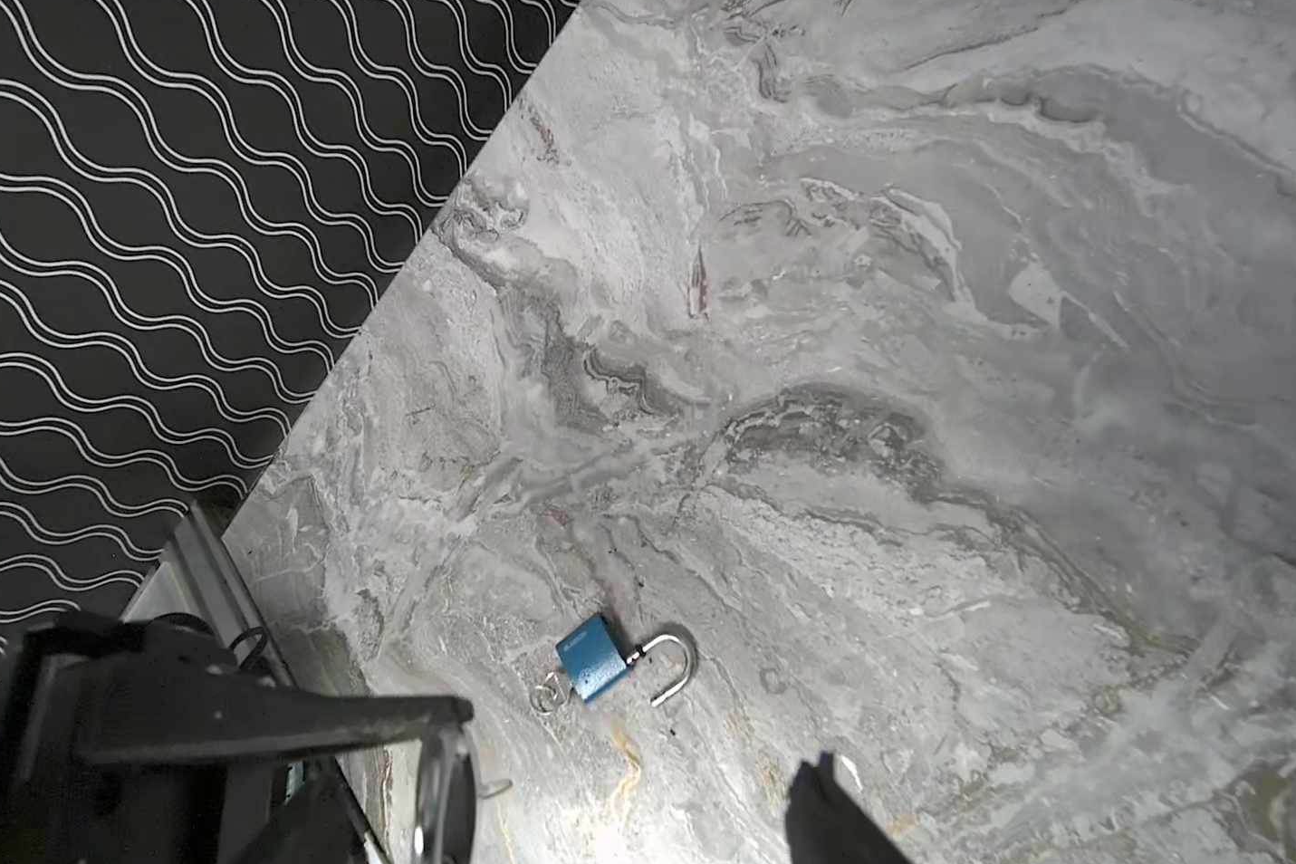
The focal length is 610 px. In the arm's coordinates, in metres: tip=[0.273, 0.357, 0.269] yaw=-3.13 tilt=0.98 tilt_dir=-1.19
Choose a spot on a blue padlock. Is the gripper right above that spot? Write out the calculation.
Blue padlock: at (590, 669)
Where the gripper would land: (805, 761)
Error right in the picture ≈ -0.111 m
Error up in the picture ≈ 0.046 m
Picture right, in the arm's axes = (cos(yaw), sin(yaw)) = (cos(-3.13), sin(-3.13)) = (-1.000, -0.012)
Picture up, in the arm's axes = (-sin(yaw), cos(yaw)) = (0.012, -1.000)
Move = error right · picture right + error up · picture up = -0.111 · (-1.000, -0.012) + 0.046 · (0.012, -1.000) = (0.112, -0.045) m
Target = tip + move = (0.273, 0.357) + (0.112, -0.045) = (0.385, 0.312) m
Distance to move = √(0.112² + (-0.045)²) = 0.121 m
Lined up (within 0.02 m)? 0.121 ≥ 0.02, so no
